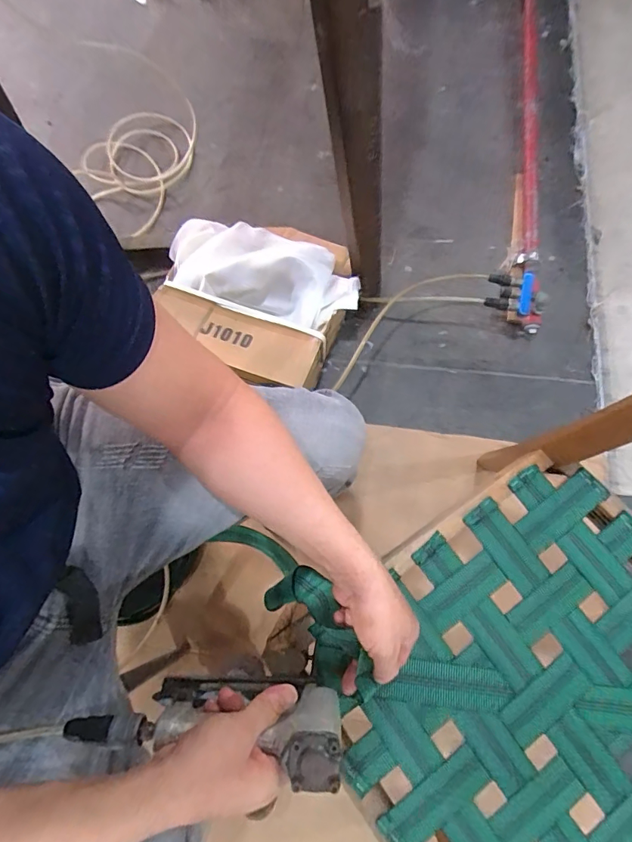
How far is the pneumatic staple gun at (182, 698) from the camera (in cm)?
42.4
